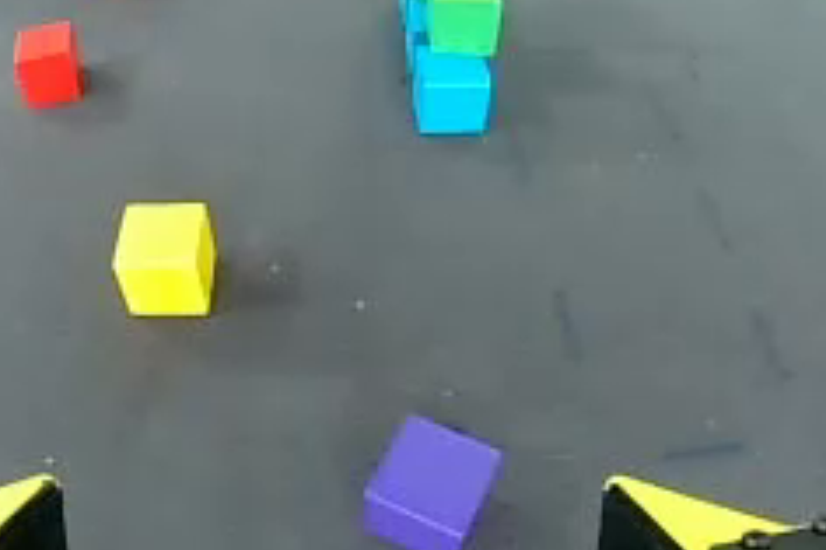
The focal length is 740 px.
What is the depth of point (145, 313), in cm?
26.5
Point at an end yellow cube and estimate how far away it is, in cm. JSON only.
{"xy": [169, 253], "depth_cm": 24.9}
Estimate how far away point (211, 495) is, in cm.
22.1
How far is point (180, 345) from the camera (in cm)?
26.1
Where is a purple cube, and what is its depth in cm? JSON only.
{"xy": [432, 481], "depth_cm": 19.3}
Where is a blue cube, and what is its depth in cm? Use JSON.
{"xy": [449, 82], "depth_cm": 31.9}
